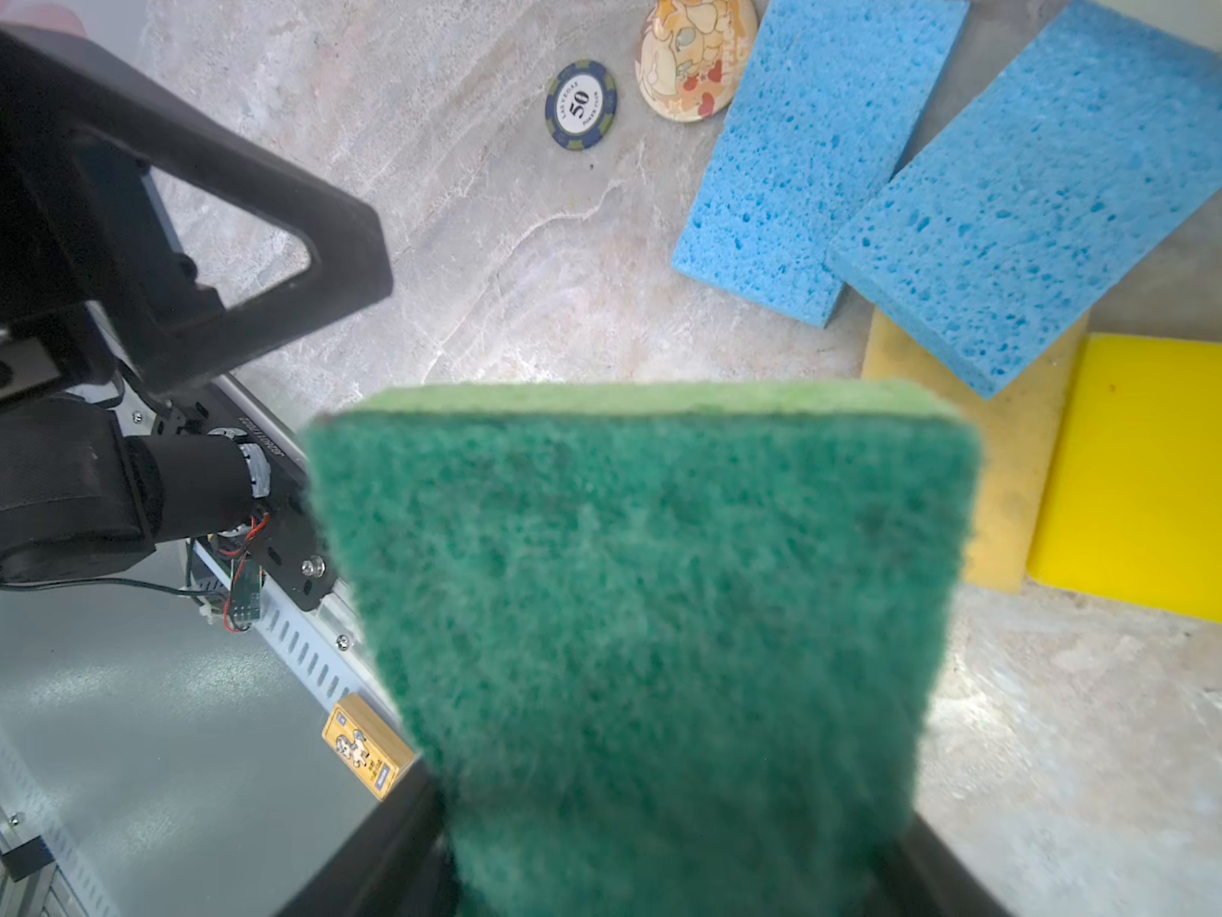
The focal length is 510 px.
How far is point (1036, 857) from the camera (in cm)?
21.1
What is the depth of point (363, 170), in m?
0.315
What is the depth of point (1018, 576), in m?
0.189
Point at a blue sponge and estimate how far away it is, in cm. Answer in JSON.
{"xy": [1113, 128], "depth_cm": 16.8}
